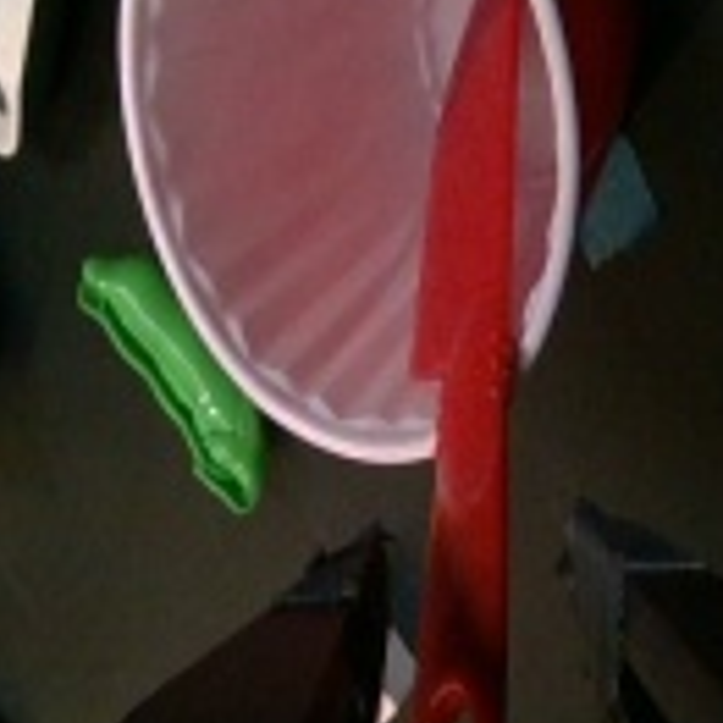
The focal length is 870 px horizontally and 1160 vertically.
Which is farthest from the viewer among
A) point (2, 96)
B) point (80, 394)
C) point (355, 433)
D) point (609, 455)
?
point (80, 394)

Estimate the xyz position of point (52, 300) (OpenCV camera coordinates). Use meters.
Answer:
(-0.140, -0.020, 0.410)

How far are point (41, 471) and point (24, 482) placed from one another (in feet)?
0.061

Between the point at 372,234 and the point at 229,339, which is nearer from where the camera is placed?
the point at 229,339

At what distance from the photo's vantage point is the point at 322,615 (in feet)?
0.358

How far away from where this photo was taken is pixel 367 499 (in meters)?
0.336

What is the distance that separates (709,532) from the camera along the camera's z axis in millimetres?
261

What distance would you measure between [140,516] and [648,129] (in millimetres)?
276

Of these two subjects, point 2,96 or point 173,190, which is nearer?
point 173,190

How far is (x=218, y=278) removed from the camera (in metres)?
0.203

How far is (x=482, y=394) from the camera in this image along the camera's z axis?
15.5 cm

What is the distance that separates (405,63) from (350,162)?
3.7cm

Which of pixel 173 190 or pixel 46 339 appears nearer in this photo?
pixel 173 190

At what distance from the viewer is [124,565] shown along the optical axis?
438 mm

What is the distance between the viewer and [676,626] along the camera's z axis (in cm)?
9.7

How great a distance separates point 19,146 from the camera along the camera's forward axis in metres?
0.356

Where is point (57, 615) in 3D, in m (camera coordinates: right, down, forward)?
(-0.167, 0.106, 0.487)

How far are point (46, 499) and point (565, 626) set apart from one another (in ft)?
0.932

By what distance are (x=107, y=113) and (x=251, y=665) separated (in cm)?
28.9

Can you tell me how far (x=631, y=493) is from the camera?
0.897ft

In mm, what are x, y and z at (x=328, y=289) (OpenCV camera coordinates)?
(-8, -13, 217)

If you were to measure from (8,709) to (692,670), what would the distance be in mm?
550

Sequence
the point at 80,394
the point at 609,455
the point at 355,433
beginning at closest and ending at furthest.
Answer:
the point at 355,433 < the point at 609,455 < the point at 80,394
